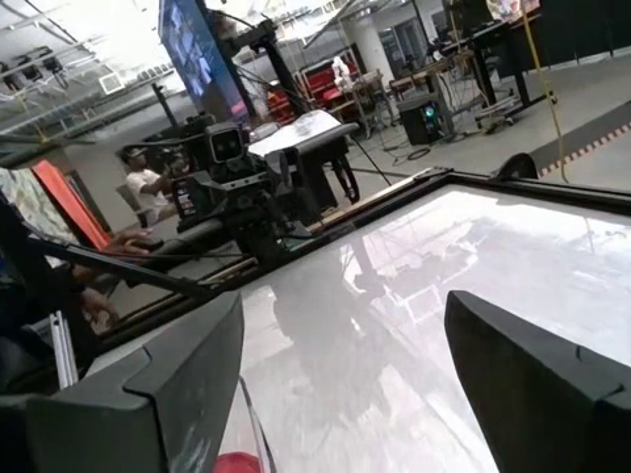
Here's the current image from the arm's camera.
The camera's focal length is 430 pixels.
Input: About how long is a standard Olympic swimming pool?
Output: An Olympic swimming pool is 50 metres long.
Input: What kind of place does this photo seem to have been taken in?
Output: It looks like an indoor workshop or robotics lab with equipment and cables around.
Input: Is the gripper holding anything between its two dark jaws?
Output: Nothing visible between the jaws
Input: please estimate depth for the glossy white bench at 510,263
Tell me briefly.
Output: The z-distance from the camera to the glossy white bench at 510,263 is 0.47 m.
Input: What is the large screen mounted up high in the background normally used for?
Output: It is normally used for displaying images, video or other information.
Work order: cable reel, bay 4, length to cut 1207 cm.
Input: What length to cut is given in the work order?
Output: 1207 cm
